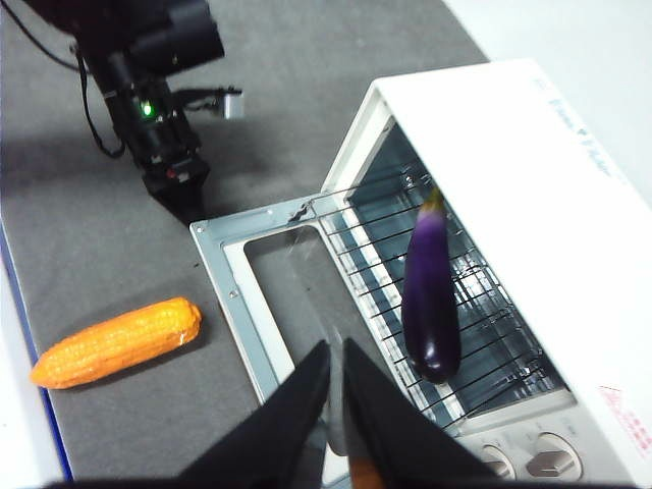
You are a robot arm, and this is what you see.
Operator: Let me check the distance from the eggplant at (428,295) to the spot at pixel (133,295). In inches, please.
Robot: 11.1 inches
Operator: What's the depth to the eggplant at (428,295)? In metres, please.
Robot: 0.418 metres
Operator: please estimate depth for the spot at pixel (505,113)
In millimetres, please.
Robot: 432 millimetres
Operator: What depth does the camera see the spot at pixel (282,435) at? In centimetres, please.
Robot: 7.6 centimetres
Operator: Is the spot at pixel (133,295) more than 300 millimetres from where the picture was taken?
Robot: yes
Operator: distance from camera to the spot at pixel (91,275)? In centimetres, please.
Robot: 44.4 centimetres
